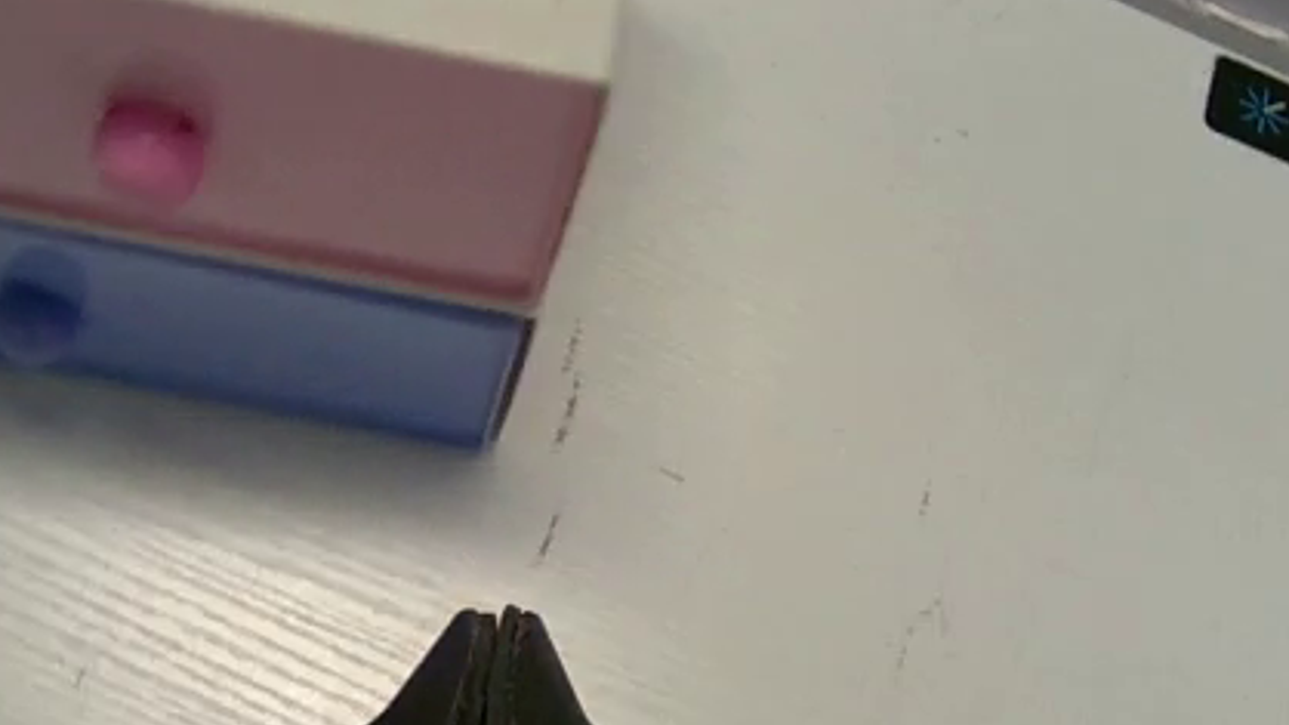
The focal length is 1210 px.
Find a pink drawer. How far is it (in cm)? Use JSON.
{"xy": [251, 137], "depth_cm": 20.2}
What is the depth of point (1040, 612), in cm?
34.1
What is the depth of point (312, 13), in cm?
17.7
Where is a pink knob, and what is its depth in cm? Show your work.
Position in the image: (149, 143)
Opposite edges: (96, 132), (202, 167)
Apparent size = sqrt((202 - 96)**2 + (167 - 132)**2) = 112 px
Physical size ~ 1.8 cm
Depth = focal length * physical size / apparent size = 1210 * 1.8 / 112 = 19.4 cm
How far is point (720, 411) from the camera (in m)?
0.345
